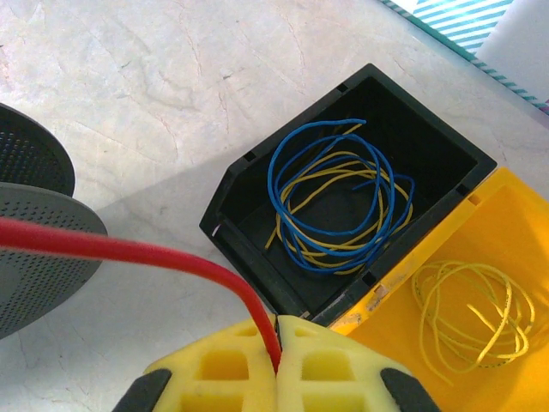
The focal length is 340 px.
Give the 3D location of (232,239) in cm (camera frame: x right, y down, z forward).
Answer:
(-2.8, 2.4, 25.2)

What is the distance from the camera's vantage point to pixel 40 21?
0.40 metres

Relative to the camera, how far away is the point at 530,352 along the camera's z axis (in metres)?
0.24

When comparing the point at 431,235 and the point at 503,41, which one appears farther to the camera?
the point at 503,41

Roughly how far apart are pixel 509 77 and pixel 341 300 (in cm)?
32.9

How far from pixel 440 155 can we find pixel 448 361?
0.502 feet

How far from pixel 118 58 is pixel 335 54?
24.1 cm

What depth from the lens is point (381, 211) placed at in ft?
0.93

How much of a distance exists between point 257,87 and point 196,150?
0.309ft

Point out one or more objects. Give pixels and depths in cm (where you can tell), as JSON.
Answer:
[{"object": "black spool", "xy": [43, 287]}, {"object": "black bin", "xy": [283, 279]}, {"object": "red cable", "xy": [171, 258]}, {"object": "yellow bin", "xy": [505, 214], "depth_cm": 23.5}]

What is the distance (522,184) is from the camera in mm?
221

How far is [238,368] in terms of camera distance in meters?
0.07

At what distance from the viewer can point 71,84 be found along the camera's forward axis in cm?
36.1

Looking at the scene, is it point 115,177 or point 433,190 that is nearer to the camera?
point 433,190

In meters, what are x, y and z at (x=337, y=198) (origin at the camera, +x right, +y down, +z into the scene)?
(0.059, -0.007, 0.298)

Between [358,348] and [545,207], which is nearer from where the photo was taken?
[358,348]

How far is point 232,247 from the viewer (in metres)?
0.25

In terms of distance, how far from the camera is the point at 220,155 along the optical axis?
0.33 metres
